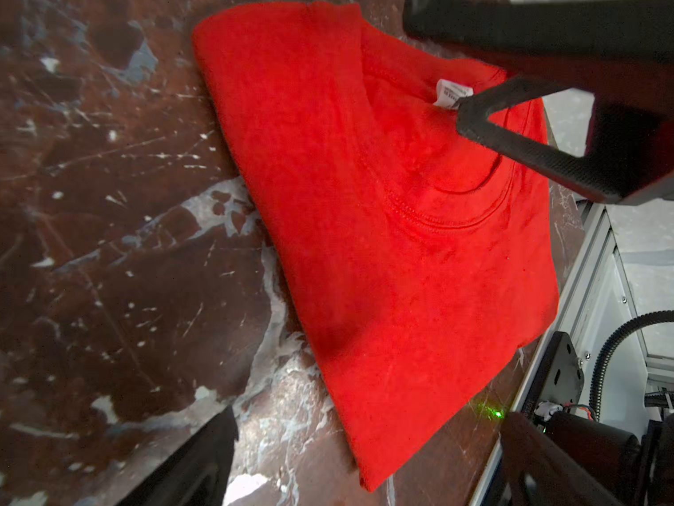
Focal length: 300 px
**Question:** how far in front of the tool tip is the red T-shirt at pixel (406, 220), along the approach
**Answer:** To be level with the red T-shirt, the gripper must still advance 10.6 cm.

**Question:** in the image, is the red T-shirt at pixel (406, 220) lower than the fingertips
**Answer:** No.

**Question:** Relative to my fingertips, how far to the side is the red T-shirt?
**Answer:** Lining my fingers up with the red T-shirt takes a sideways move of 2.5 cm right.

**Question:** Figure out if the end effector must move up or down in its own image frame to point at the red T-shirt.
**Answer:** To face the red T-shirt head-on, the arm should shift in its camera frame up.

